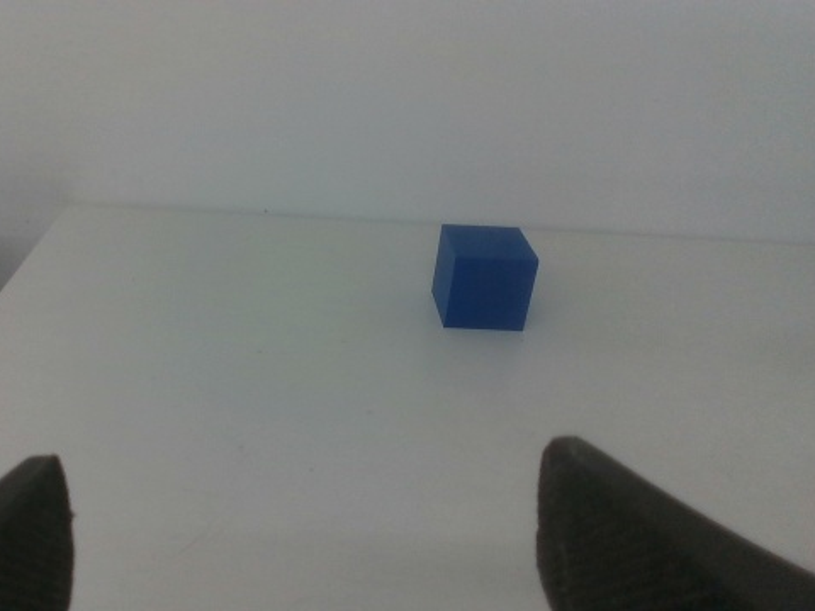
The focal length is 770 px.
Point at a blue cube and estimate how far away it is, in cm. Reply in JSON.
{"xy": [484, 269], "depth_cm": 46.5}
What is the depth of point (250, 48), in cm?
57.8
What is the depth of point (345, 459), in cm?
37.9
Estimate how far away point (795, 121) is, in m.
0.579
